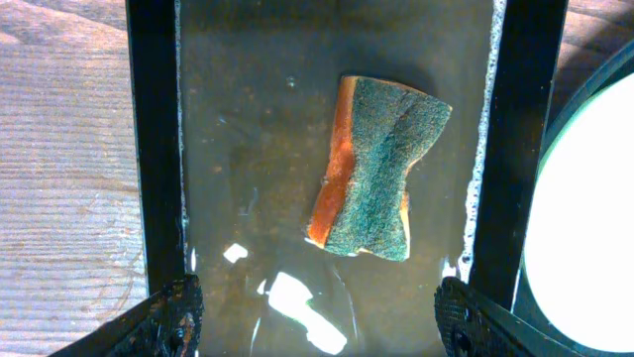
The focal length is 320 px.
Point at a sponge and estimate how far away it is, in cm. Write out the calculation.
Location: (390, 118)
Endpoints: (361, 251), (398, 84)
Apparent size = sqrt((398 - 361)**2 + (251 - 84)**2) = 171 px
True size ~ 8.5 cm
Distance from the camera = focal length * true size / apparent size = 320 * 8.5 / 171 = 15.9 cm
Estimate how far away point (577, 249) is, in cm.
21.1
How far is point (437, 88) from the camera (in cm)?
18.1
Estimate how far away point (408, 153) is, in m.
0.159
